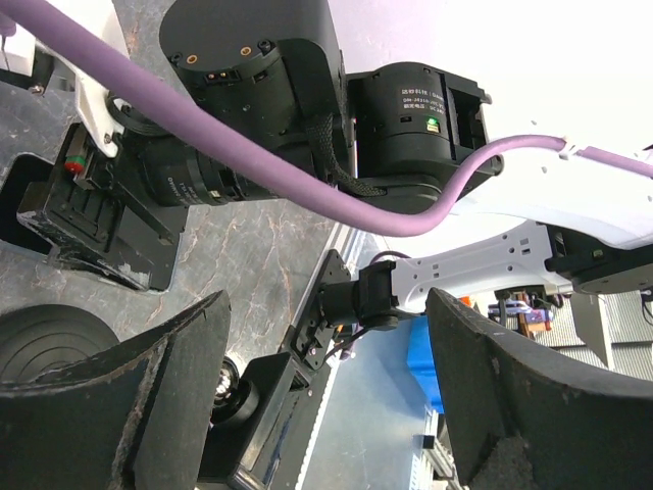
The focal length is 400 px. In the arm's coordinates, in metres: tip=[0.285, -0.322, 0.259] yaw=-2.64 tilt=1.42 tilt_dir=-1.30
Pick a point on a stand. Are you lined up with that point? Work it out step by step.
Stand: at (240, 399)
Where the gripper would land if lowered vertically: (33, 353)
Error right in the picture ≈ 0.035 m
Error up in the picture ≈ -0.032 m
Picture right, in the arm's axes = (cos(yaw), sin(yaw)) = (cos(-2.64), sin(-2.64)) = (-0.877, -0.481)
Picture up, in the arm's axes = (-sin(yaw), cos(yaw)) = (0.481, -0.877)
Move = error right × picture right + error up × picture up = 0.035 × (-0.877, -0.481) + (-0.032) × (0.481, -0.877) = (-0.046, 0.011) m
Target = tip + move = (0.285, -0.322) + (-0.046, 0.011) = (0.239, -0.311) m
Length of the move = √((-0.046)² + 0.011²) = 0.047 m
Lined up (within 0.02 m)? 0.047 ≥ 0.02, so no
